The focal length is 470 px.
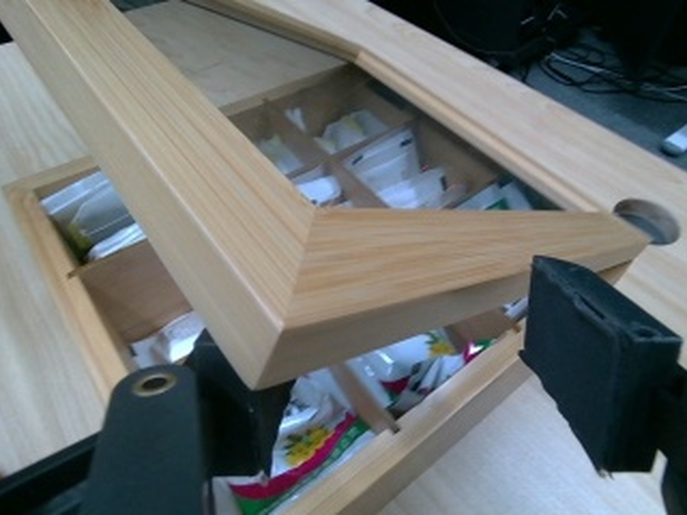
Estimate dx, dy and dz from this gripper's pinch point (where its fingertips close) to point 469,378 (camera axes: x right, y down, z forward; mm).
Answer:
(34, 41, 70)

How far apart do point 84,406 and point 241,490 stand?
121 mm

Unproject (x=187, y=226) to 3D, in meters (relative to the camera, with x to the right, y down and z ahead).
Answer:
(-0.026, -0.005, 0.079)

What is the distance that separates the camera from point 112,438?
0.06m

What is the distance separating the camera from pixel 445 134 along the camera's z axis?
0.930 ft

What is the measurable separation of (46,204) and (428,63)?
1.254ft

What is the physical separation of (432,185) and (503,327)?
12.3cm

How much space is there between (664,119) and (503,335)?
5.929 ft

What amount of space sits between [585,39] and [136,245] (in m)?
2.19

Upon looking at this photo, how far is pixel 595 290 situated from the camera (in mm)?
79

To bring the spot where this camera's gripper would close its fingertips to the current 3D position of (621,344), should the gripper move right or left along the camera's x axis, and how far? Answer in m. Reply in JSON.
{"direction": "right", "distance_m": 0.025}

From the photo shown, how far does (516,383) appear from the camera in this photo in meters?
0.24

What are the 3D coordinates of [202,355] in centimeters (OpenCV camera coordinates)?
(-2.2, 1.6, 7.6)

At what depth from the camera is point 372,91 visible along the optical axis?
0.32 metres

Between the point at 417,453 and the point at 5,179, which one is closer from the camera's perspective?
the point at 417,453

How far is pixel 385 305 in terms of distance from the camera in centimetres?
8.0

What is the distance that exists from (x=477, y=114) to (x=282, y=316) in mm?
408

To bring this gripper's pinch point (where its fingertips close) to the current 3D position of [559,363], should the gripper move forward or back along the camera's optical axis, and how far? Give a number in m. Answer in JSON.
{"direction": "back", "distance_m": 0.030}

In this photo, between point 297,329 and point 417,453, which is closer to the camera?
point 297,329

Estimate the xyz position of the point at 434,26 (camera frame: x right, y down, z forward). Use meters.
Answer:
(0.315, -0.793, 1.580)

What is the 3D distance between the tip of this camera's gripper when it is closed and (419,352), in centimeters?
10.1

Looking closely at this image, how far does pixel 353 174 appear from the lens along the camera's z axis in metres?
0.26

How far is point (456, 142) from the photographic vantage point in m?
0.28

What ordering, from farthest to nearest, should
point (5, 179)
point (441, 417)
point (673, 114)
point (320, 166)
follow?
1. point (673, 114)
2. point (5, 179)
3. point (320, 166)
4. point (441, 417)

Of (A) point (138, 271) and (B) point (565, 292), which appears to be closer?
(B) point (565, 292)

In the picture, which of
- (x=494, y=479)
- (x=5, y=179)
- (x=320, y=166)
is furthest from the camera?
(x=5, y=179)

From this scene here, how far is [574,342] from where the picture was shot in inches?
3.04
